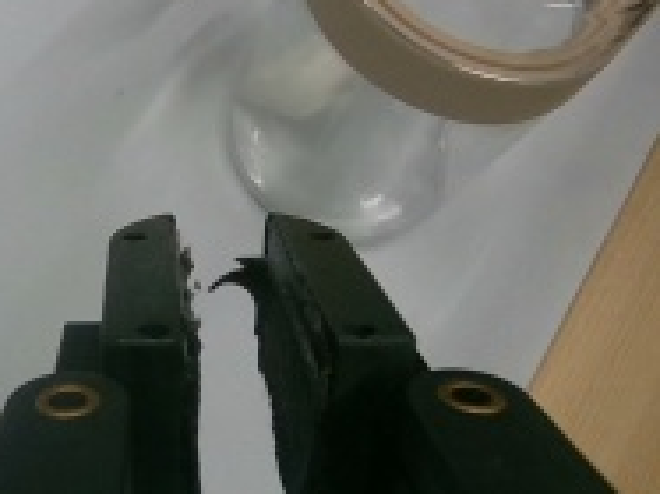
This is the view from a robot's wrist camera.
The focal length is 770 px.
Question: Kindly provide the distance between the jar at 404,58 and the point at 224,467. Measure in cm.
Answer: My estimate is 11.9 cm.

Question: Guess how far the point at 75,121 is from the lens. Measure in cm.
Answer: About 23.9 cm from the camera.

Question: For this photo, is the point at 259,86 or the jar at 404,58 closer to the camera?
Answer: The jar at 404,58 is the nearer one.

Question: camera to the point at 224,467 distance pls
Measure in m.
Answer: 0.214 m or so.

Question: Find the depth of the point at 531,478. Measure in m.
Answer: Approximately 0.068 m.

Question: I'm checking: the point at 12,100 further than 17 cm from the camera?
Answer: yes

